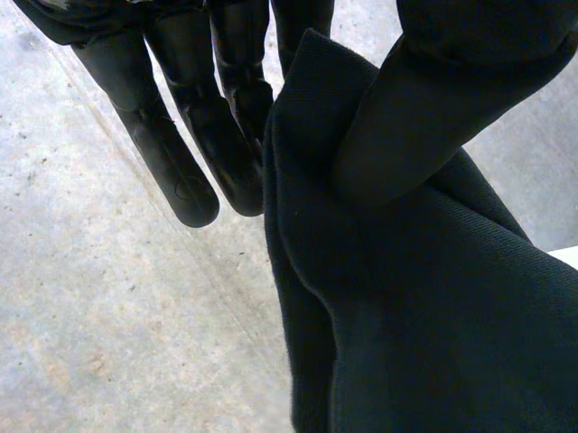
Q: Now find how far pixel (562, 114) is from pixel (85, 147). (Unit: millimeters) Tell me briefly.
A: I get 1498 mm.
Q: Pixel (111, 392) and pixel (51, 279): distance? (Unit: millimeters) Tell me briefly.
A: It comes to 226 mm.
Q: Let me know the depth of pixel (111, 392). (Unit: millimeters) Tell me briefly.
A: Depth: 604 mm.
